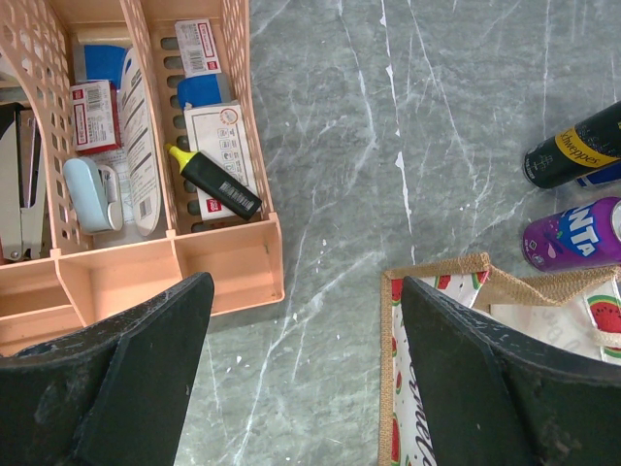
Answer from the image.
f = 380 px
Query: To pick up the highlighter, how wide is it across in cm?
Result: 2.5
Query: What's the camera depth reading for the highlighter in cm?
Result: 33.7
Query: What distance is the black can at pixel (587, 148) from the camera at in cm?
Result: 38.9
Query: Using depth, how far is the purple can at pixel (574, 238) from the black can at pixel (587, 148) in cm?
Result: 9.6
